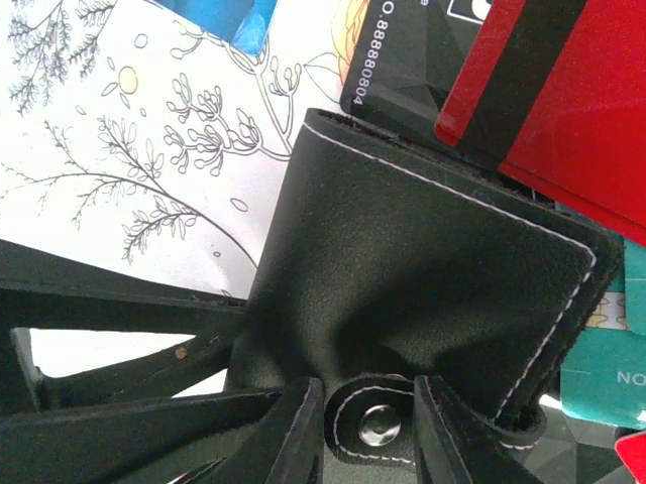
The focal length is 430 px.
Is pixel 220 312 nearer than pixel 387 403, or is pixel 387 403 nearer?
pixel 387 403

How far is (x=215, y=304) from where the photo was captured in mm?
124

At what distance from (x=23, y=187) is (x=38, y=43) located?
0.059 metres

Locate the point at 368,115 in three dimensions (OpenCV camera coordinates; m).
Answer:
(0.012, -0.031, 0.107)

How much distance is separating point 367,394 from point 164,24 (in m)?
0.123

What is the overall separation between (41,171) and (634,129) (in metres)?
0.202

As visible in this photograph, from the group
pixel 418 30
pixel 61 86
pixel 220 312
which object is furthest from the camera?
pixel 61 86

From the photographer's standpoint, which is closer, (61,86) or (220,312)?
(220,312)

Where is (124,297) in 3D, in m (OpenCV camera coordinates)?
(-0.047, 0.014, 0.109)

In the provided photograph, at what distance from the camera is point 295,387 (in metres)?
0.087

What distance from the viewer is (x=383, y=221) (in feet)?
0.290

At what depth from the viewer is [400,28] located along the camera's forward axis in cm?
10.0

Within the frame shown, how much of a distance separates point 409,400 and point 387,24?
0.086m

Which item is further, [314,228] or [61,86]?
[61,86]

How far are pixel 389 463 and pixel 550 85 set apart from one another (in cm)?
8.8

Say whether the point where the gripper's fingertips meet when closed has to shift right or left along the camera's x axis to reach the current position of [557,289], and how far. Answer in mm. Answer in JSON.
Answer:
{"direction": "right", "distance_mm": 30}

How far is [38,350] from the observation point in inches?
8.40

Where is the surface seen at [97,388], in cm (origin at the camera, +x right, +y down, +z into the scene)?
(-6.2, 4.1, 12.6)

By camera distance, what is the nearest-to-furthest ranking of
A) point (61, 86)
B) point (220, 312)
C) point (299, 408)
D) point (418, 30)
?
point (299, 408)
point (418, 30)
point (220, 312)
point (61, 86)

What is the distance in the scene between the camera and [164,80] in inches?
5.58

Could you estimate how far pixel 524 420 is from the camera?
8.7 centimetres

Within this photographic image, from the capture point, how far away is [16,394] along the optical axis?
0.109 metres

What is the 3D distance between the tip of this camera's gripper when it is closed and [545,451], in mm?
47

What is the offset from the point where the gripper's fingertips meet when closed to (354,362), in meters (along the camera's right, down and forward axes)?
(-0.004, -0.007, 0.006)

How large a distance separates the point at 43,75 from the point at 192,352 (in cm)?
12.2

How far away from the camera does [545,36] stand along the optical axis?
0.082 m

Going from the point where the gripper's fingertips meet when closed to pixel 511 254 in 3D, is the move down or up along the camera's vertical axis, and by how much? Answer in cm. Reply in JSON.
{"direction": "up", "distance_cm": 3.2}
